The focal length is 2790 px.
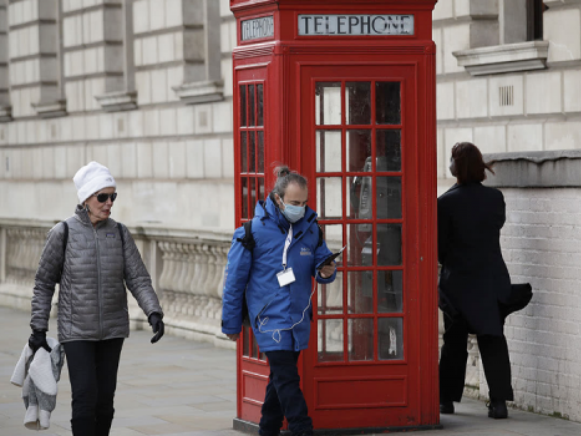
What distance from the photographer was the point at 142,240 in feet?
96.9

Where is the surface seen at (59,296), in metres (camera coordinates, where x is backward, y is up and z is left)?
(-13.51, -0.38, 1.12)

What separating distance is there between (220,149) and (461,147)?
53.4 ft

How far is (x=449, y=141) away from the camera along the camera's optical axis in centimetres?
2399

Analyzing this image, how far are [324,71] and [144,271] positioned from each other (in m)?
2.20

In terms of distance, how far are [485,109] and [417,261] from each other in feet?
24.1

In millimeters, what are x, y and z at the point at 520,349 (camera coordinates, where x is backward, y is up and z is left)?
(-17912, -845, -1478)

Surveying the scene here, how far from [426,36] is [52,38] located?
28.2 metres

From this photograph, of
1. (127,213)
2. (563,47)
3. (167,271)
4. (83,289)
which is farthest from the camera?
(127,213)

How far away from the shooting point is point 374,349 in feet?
52.5

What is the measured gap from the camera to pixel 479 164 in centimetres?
1705

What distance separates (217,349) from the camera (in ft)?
83.9

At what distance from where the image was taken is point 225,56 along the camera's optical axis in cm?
3269

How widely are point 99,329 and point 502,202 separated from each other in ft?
14.2

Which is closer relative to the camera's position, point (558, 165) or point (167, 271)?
point (558, 165)

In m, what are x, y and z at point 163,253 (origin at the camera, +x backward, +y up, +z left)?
(-28.84, -0.36, 1.31)

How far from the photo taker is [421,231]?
1593 centimetres

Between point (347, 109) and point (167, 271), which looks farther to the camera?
point (167, 271)

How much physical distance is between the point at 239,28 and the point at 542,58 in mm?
5619

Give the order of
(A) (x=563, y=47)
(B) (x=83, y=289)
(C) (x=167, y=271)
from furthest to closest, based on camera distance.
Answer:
1. (C) (x=167, y=271)
2. (A) (x=563, y=47)
3. (B) (x=83, y=289)

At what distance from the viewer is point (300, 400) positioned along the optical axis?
1407 centimetres

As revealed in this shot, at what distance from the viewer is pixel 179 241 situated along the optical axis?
2777 cm

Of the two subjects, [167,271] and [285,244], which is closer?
[285,244]
